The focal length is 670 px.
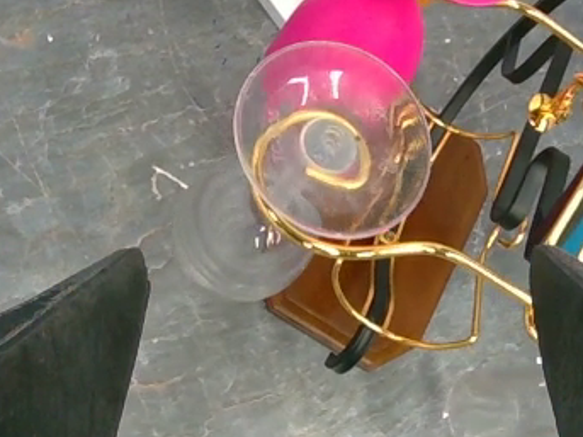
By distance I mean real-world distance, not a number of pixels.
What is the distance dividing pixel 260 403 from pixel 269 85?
30.6 centimetres

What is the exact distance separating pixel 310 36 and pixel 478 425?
33.0 cm

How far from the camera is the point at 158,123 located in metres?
0.499

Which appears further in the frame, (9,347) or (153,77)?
(153,77)

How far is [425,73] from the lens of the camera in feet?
1.873

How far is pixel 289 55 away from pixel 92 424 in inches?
5.37

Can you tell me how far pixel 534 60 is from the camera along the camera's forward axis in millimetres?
392

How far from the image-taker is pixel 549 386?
0.434ft

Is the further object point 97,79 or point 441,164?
point 441,164

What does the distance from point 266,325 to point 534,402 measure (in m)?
0.225

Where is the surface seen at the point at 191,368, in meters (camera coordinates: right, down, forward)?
(-0.067, 0.101, 0.464)

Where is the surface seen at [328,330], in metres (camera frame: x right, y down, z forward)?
(0.028, 0.079, 0.479)

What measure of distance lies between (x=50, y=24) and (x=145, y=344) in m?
0.244

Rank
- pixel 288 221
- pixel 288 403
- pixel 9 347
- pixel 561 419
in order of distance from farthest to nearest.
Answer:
pixel 288 403, pixel 288 221, pixel 561 419, pixel 9 347

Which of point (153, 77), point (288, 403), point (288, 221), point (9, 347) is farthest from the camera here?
point (153, 77)

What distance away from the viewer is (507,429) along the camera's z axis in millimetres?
512

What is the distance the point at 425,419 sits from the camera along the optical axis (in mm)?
497

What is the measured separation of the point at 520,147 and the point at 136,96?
0.955ft

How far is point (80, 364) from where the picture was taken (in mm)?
116

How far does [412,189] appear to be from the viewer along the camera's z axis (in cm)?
21.8

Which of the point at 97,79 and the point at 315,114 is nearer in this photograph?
the point at 315,114

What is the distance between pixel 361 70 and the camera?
22.5 cm

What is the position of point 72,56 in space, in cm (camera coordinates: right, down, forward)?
(-16.0, -11.9, 49.3)
